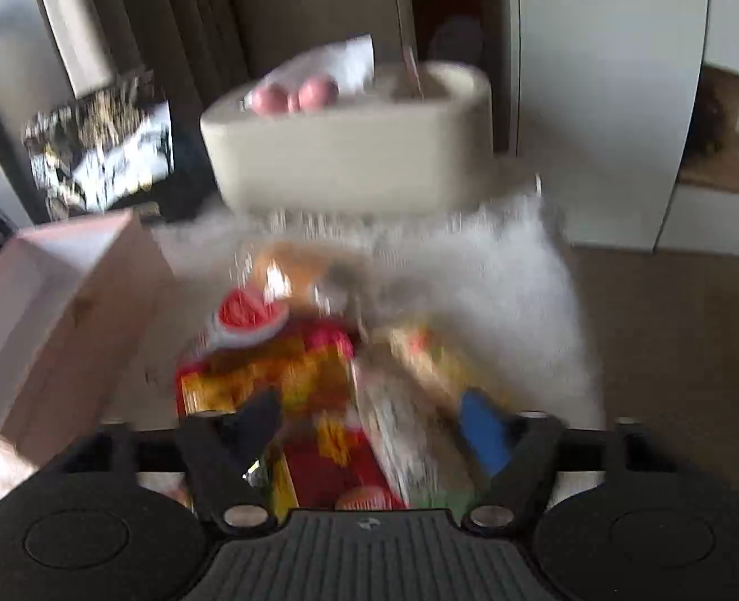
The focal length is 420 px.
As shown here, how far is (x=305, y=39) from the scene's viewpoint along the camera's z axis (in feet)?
2.10

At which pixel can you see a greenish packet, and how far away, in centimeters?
(415,420), 15.7 centimeters

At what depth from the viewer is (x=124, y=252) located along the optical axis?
265 millimetres

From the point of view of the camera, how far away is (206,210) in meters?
0.39

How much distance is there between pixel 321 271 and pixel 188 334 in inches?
4.61

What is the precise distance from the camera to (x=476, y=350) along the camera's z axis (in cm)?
23.4

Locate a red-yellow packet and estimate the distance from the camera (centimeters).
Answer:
(297, 370), 20.4 centimeters

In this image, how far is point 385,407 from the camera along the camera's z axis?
160 mm

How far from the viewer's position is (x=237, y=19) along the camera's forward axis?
60.1cm

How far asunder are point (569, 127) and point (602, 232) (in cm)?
32.1

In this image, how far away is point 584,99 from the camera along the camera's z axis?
73.8 centimetres

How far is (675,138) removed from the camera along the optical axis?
72.0 centimetres

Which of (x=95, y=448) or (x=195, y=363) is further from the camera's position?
(x=195, y=363)

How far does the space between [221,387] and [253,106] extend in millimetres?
205

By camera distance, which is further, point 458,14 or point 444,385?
point 458,14

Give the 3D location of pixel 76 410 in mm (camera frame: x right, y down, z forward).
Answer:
(-187, 71, 212)

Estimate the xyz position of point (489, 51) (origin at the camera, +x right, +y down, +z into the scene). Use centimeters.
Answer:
(29.8, -62.0, 87.7)

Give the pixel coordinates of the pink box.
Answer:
(45, 320)

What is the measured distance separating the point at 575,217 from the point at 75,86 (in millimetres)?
1082
